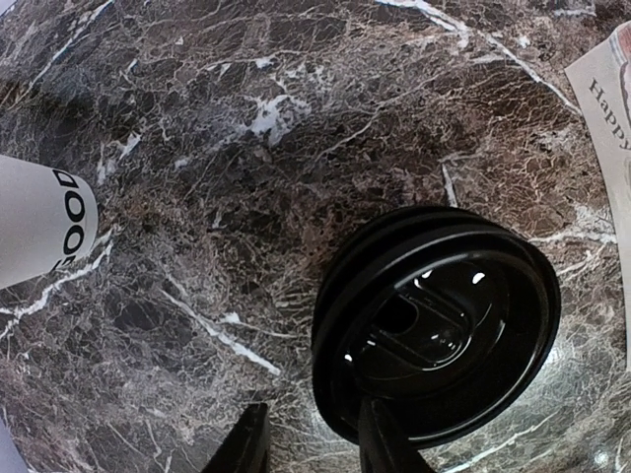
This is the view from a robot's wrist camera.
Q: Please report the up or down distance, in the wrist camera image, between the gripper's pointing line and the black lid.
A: up 2.1 cm
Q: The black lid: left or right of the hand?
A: right
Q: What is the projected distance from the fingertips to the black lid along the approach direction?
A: about 2.8 cm
